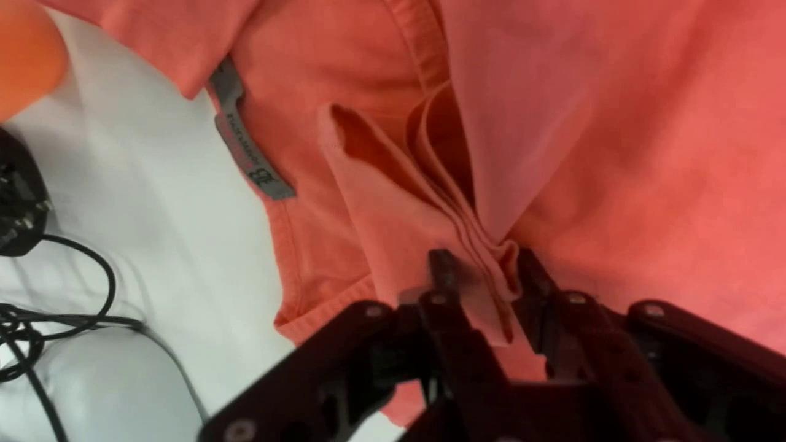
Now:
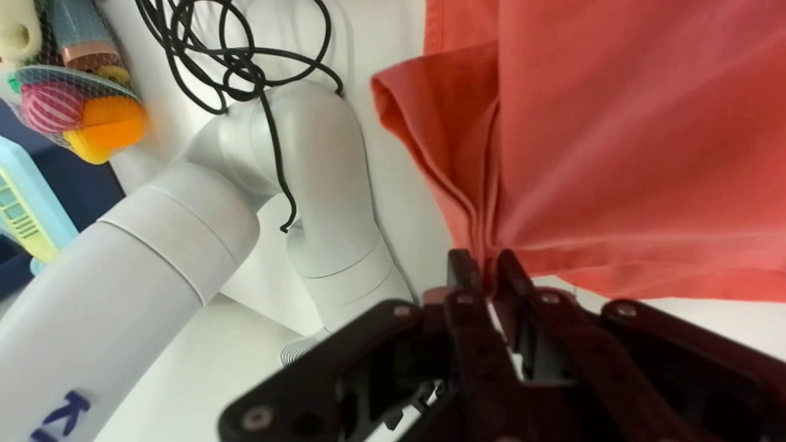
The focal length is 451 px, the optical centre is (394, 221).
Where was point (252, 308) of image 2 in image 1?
out of view
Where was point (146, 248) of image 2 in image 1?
out of view
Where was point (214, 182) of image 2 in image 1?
out of view
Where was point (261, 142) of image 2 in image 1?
[41, 427]
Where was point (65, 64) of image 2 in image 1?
out of view
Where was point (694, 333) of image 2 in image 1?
on the gripper
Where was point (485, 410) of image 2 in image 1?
on the gripper
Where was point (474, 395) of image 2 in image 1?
on the gripper
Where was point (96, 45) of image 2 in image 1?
out of view
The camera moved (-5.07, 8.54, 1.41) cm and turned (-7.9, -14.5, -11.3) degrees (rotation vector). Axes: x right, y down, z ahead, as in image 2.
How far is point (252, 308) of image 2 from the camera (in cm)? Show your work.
Match in image 1: out of view, so can't triangulate
Estimated depth ≈ 58.5 cm
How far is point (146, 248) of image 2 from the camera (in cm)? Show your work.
Match in image 1: out of view, so can't triangulate
Estimated depth ≈ 21.0 cm
